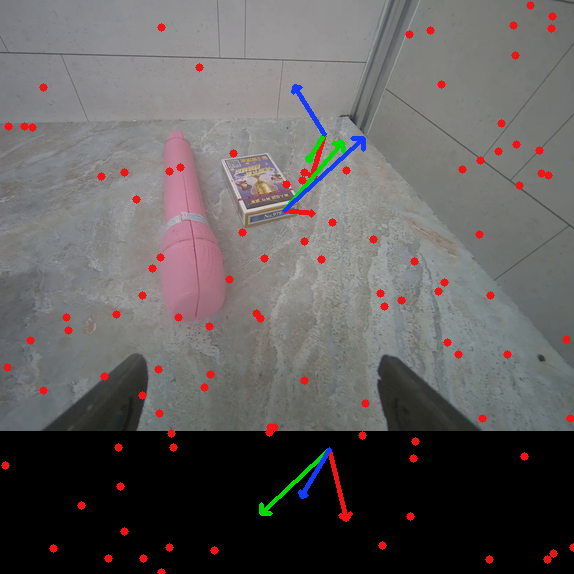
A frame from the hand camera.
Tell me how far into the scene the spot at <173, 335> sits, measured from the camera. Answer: 6.2 in.
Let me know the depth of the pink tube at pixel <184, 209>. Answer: 7.3 in.
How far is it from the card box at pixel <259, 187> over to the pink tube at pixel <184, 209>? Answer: 3.4 in.
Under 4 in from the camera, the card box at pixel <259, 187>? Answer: No.
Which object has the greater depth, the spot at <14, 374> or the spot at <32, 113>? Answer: The spot at <32, 113>.
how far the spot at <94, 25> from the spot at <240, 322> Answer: 15.1 in.
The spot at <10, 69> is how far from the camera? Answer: 11.2 in.
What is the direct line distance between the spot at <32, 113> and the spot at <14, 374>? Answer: 14.0 in.
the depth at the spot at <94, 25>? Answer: 11.6 in.
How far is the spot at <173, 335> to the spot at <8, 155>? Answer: 12.8 in.
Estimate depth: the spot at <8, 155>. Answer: 10.6 in.
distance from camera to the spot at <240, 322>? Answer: 6.7 in.
